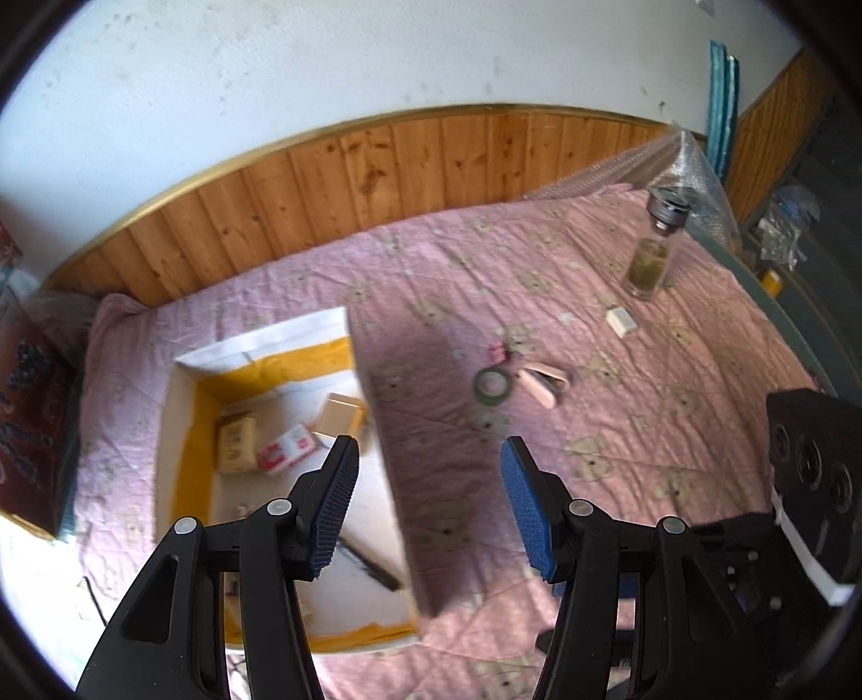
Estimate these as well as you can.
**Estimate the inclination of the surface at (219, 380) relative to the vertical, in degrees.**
1°.

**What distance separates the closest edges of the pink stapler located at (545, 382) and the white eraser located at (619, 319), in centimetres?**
12.4 centimeters.

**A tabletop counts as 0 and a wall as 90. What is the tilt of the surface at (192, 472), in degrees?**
90°.

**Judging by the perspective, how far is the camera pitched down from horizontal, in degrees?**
52°.

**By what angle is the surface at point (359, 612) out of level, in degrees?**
1°.

